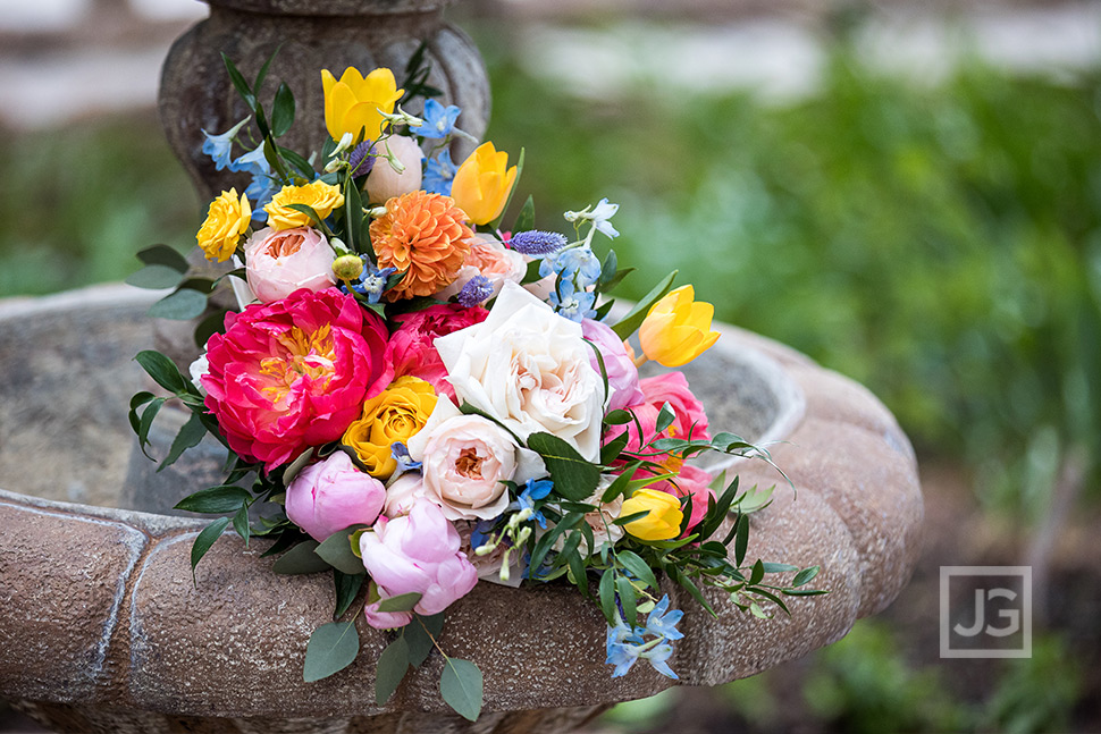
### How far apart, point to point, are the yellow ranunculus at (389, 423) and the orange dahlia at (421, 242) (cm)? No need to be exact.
Roughly 12 cm

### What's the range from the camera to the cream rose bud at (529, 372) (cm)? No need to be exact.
Roughly 104 cm

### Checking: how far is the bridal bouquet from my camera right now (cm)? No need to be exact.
Roughly 109 cm

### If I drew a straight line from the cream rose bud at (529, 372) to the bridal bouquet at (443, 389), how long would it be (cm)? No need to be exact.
Roughly 7 cm

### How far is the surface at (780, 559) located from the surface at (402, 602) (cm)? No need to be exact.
Roughly 27 cm

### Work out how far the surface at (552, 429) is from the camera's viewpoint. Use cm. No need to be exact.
Roughly 104 cm

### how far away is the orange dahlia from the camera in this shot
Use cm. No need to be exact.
Roughly 109 cm

